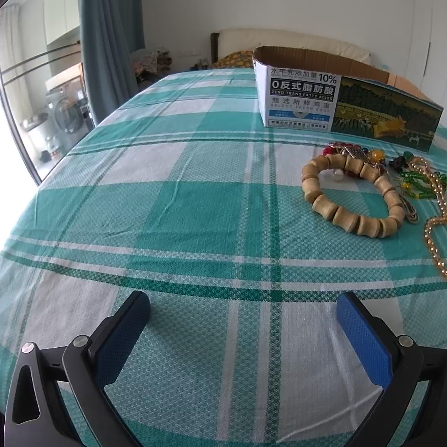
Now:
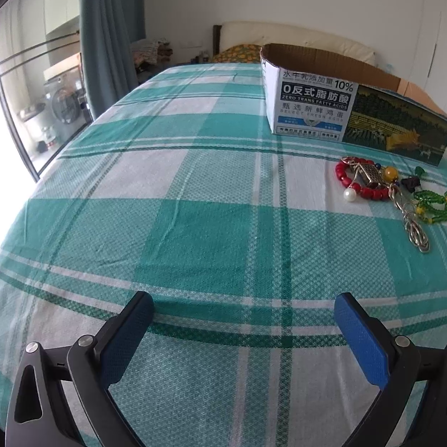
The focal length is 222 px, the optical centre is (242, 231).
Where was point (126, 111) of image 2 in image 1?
[129, 113]
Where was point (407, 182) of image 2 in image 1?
[394, 162]
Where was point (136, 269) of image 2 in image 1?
[138, 237]
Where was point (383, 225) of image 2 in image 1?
[369, 199]
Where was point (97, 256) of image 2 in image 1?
[103, 230]
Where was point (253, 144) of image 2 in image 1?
[246, 135]
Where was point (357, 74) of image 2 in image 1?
[346, 70]
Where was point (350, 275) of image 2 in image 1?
[337, 238]
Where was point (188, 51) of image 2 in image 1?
[187, 59]
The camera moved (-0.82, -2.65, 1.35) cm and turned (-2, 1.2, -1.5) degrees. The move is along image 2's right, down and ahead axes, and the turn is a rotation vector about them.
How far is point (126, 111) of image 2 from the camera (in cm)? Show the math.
Match in image 1: (129, 113)
Lens distortion: too large to triangulate
Estimated depth ≈ 29.8 cm
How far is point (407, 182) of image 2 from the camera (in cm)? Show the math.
Match in image 1: (394, 162)
Lens distortion: too large to triangulate
Estimated depth ≈ 18.7 cm
